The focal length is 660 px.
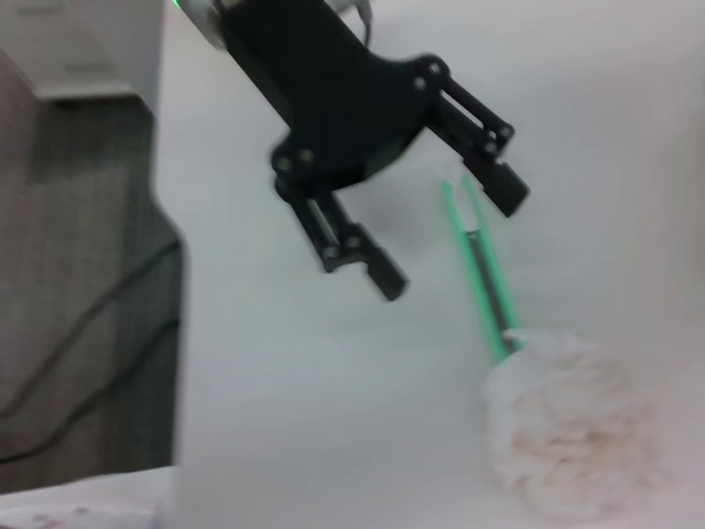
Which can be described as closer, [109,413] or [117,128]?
[109,413]

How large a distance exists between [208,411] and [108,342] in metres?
1.070

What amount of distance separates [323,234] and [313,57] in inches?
2.86

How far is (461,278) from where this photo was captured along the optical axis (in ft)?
1.104

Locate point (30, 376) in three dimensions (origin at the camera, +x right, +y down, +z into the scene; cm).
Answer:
(-64.6, 21.6, 132.2)

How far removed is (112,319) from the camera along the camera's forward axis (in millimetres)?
1332

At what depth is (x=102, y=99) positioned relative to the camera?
161.4 centimetres

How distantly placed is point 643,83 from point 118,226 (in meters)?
1.256

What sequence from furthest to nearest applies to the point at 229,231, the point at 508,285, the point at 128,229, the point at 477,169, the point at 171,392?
the point at 128,229
the point at 171,392
the point at 229,231
the point at 508,285
the point at 477,169

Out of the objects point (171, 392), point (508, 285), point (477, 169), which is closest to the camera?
point (477, 169)

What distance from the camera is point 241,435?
32.0cm

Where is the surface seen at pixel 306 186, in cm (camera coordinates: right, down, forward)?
(-2.2, -3.2, 27.0)

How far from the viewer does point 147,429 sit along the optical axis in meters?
1.217

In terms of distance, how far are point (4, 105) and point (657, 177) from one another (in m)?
1.730

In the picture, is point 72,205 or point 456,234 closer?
point 456,234

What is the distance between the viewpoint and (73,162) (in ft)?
5.059

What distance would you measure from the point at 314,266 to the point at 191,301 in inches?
2.75

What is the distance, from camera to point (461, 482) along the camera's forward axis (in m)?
0.290

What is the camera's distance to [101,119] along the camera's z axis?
1.586 m

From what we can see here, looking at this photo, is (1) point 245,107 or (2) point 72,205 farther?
(2) point 72,205

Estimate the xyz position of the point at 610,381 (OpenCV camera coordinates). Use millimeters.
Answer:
(111, 51, 298)

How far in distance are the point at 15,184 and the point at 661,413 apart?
1.582m

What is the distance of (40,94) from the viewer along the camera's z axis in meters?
1.520
